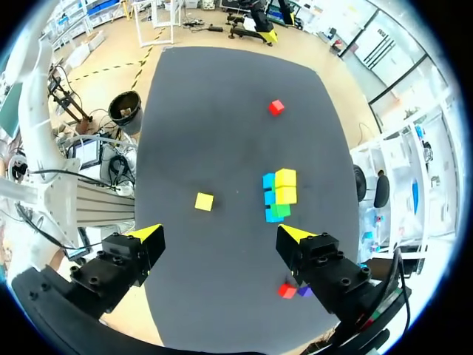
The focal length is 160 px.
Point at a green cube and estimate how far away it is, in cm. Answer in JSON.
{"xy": [279, 211], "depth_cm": 28.4}
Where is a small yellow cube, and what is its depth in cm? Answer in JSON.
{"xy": [204, 201], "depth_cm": 29.2}
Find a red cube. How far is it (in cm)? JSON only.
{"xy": [276, 107], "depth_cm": 38.5}
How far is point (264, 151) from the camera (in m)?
0.38
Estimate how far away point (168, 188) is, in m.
0.32
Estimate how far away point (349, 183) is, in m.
0.41
